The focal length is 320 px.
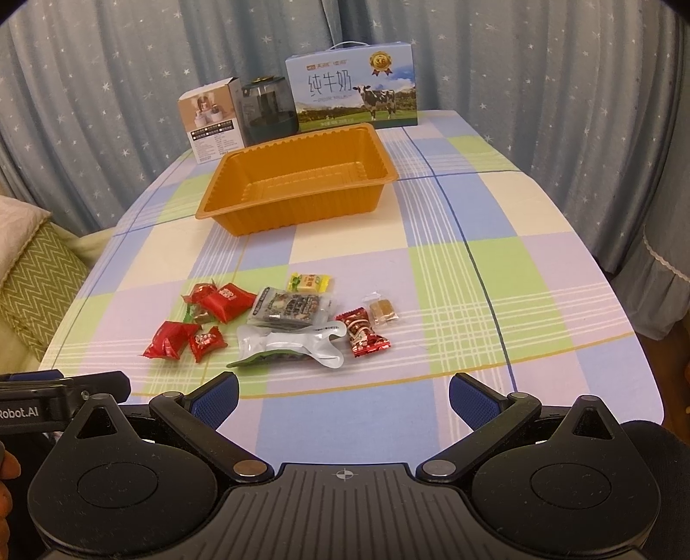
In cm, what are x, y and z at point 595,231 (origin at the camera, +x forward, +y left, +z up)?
(98.9, -101.1, 27.1)

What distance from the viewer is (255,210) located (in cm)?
40.3

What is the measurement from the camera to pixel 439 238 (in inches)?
15.22

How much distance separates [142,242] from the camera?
49.9cm

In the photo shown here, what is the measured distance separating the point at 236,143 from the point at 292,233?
419 millimetres

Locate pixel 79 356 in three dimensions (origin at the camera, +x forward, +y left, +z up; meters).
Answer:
(0.337, 0.376, -0.082)

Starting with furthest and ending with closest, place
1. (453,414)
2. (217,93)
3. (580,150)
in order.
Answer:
1. (580,150)
2. (217,93)
3. (453,414)

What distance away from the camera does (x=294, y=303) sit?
0.317 metres

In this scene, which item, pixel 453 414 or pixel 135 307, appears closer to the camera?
pixel 453 414

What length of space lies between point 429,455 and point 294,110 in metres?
0.721

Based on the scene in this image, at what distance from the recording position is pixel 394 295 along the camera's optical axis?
0.335 metres

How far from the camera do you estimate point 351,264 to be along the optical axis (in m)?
0.377

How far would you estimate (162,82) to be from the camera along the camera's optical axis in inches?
27.53

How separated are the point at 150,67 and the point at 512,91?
1.093 m

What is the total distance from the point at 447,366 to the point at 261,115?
0.662 m

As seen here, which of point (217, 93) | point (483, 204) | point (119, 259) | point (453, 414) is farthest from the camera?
point (217, 93)

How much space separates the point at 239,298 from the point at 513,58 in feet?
3.150

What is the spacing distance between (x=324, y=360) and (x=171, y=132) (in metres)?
0.987

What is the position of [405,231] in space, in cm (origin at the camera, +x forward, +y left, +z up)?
(40.4, -7.8, 8.5)

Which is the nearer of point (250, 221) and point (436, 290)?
point (436, 290)

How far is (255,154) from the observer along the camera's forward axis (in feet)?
1.709

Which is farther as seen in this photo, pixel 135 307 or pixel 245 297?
pixel 135 307

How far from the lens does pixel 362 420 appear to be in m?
0.250
